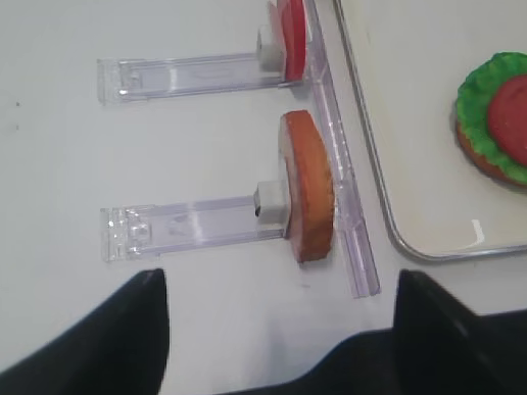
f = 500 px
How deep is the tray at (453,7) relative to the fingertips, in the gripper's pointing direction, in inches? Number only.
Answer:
14.5
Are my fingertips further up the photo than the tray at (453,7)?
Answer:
no
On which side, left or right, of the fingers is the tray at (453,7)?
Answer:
right
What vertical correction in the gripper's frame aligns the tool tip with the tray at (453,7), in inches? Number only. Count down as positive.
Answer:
-1.7
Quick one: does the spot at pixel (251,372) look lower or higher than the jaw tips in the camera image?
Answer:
lower
